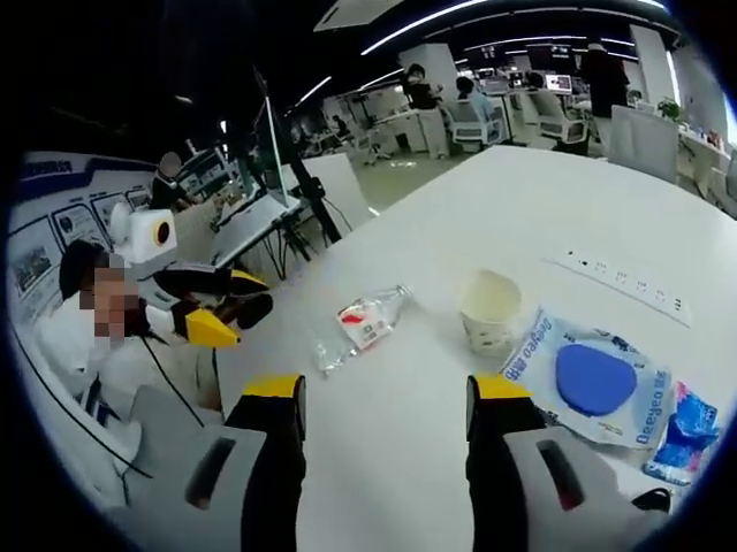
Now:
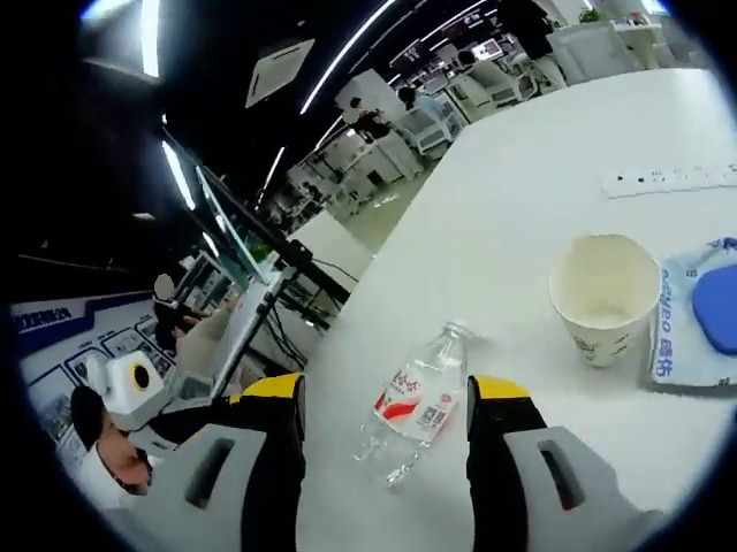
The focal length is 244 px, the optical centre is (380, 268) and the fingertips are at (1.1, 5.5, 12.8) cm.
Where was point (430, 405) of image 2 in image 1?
[370, 324]
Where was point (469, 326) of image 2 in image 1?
[413, 292]
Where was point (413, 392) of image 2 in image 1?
[364, 311]
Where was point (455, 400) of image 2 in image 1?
[386, 331]
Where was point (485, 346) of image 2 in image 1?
[416, 308]
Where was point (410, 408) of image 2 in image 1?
[358, 320]
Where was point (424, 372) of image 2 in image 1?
[374, 305]
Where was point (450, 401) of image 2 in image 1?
[382, 329]
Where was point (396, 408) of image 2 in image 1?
[350, 317]
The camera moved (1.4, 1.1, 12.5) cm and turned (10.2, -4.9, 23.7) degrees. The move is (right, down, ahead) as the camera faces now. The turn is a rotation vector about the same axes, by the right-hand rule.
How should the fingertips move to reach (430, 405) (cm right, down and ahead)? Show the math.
Same point in image 1: (370, 324)
Lens distortion: too large to triangulate
Estimated depth ≈ 16.3 cm
Right of the camera ≈ 3.8 cm
Down from the camera ≈ 10.5 cm
Offset = (right, down, depth) - fingertips = (3.8, 10.5, 16.3) - (1.1, 5.5, 12.8) = (2.7, 5.0, 3.5) cm
If I closed now, would that point be between the fingertips? no
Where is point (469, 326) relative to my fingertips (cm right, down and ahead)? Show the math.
Same point in image 1: (413, 292)
Lens distortion: too large to triangulate
Estimated depth ≈ 24.2 cm
Right of the camera ≈ 9.4 cm
Down from the camera ≈ 6.2 cm
Offset = (right, down, depth) - fingertips = (9.4, 6.2, 24.2) - (1.1, 5.5, 12.8) = (8.3, 0.7, 11.4) cm
If I closed now, would that point be between the fingertips? no
